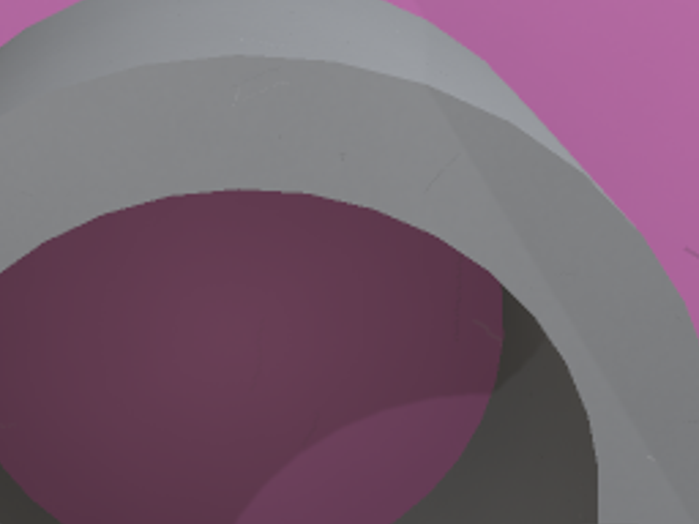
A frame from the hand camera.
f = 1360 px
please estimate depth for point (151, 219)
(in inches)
7.1 inches.

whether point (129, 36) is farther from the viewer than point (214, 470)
No.

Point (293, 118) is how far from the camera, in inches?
5.0 inches.

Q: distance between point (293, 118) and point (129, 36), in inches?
0.9 inches.

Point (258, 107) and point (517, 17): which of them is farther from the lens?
Point (517, 17).

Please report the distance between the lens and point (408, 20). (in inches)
6.5 inches.

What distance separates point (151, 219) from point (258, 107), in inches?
2.2 inches.

